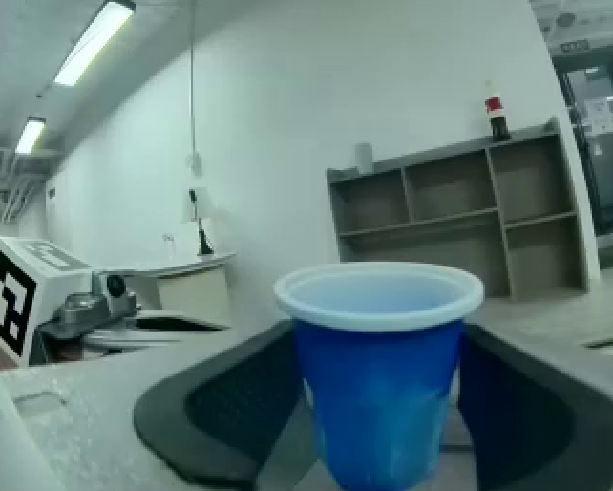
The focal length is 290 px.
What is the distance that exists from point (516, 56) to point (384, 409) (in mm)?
1249

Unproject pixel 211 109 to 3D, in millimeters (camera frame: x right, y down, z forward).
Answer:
(-622, -802, 1661)

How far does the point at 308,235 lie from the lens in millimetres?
1375

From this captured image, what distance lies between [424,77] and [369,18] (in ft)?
1.397

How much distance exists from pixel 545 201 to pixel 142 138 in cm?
265.9

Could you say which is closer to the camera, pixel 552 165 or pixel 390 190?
pixel 552 165

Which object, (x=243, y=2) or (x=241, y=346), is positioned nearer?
(x=241, y=346)

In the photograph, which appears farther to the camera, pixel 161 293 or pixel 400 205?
pixel 161 293

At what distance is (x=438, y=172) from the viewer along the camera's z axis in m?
0.999

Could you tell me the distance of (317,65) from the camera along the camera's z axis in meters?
1.214

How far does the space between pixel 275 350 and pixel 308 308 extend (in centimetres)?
2.5

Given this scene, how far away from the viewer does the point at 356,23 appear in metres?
1.071

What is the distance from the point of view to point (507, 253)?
80.3cm

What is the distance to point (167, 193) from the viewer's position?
1991mm

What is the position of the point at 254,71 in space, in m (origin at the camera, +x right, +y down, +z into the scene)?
(-0.329, -0.941, 1.436)

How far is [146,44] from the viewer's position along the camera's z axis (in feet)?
6.895

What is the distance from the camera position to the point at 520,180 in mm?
833

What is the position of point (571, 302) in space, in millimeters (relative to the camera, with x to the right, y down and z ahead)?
(799, 228, 670)

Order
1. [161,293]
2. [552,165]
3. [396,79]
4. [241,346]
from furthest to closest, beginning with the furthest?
[161,293] > [396,79] > [552,165] > [241,346]

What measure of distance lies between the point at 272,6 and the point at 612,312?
206.8 cm

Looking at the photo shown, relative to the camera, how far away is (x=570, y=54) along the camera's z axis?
1766 mm

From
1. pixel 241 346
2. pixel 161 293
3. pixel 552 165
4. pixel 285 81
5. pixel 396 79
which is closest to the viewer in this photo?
pixel 241 346

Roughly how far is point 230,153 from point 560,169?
1603 millimetres
